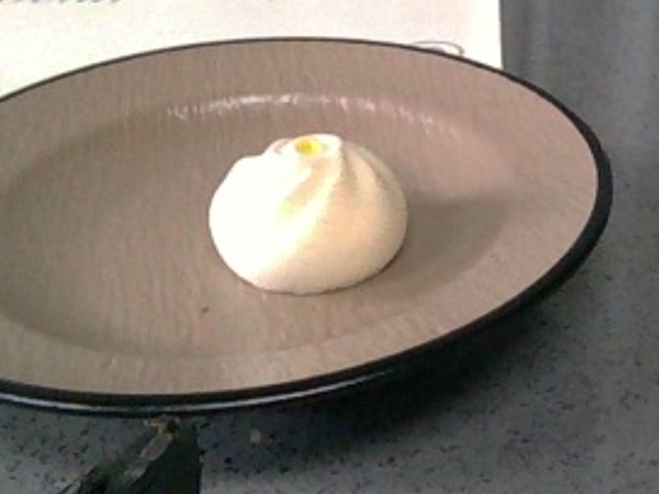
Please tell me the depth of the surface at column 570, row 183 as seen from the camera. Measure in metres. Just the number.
0.295
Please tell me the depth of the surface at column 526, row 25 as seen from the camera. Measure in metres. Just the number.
0.567
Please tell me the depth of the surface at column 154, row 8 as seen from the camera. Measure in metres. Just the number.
0.616
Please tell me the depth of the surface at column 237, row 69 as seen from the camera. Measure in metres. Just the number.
0.392
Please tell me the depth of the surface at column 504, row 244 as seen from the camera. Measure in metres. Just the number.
0.281
